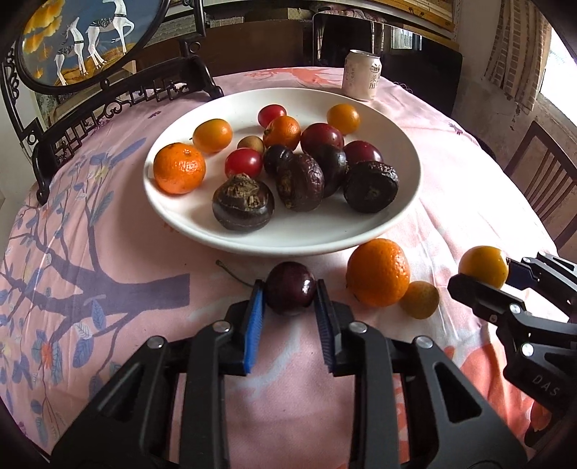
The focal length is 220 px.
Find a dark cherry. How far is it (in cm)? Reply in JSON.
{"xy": [289, 285], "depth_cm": 10.8}
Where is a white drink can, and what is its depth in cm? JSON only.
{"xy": [361, 74], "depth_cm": 28.8}
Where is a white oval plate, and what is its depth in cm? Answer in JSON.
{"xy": [329, 228], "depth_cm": 15.5}
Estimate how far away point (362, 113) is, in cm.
23.3
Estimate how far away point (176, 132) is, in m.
0.202
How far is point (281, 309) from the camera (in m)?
0.110
